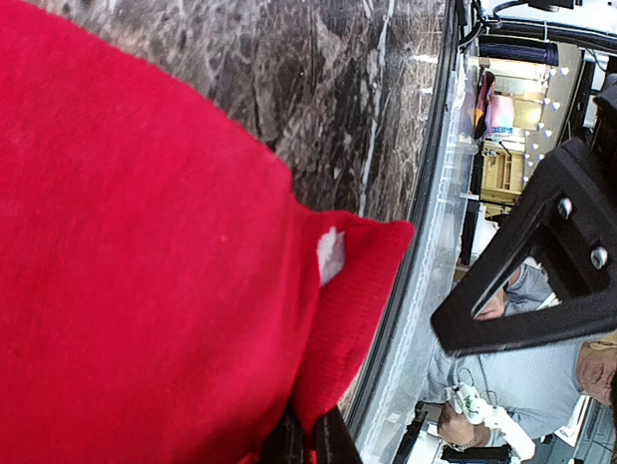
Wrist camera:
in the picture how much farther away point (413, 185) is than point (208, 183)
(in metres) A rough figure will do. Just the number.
0.14

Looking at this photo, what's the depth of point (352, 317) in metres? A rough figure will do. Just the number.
0.08

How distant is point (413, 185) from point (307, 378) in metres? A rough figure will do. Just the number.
0.14

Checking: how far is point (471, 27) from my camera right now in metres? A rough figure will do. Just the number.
0.38

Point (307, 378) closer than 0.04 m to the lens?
no

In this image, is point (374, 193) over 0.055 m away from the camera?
yes

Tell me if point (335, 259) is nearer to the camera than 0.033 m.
no

